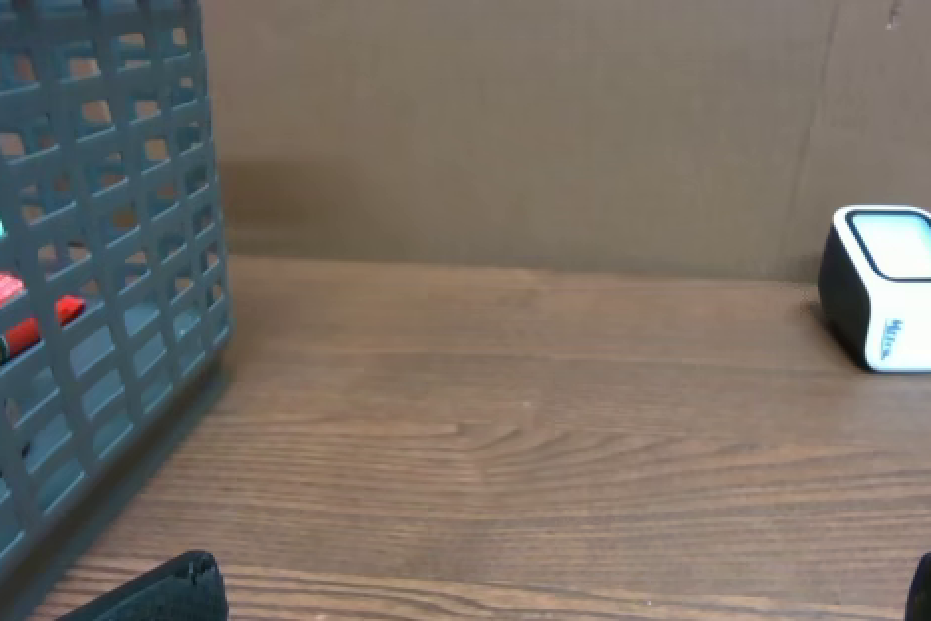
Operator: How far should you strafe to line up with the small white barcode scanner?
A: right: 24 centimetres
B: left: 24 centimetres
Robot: A
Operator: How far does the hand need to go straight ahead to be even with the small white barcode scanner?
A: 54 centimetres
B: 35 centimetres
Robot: B
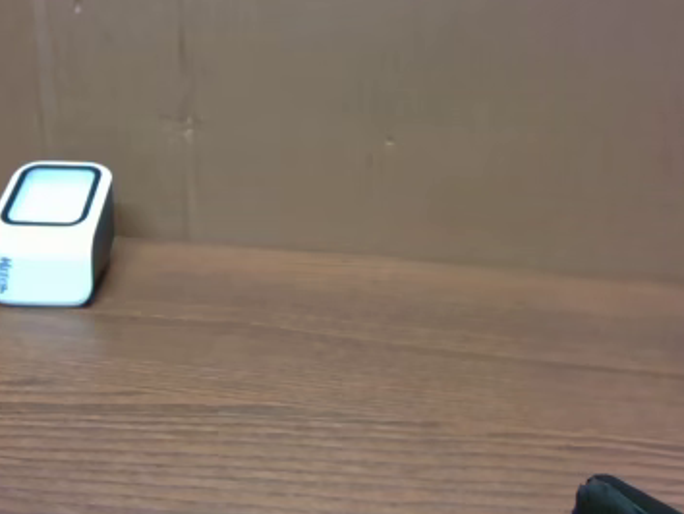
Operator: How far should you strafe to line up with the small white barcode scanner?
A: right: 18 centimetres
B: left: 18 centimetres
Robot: B
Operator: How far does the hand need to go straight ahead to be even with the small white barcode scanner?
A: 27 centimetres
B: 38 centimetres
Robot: B
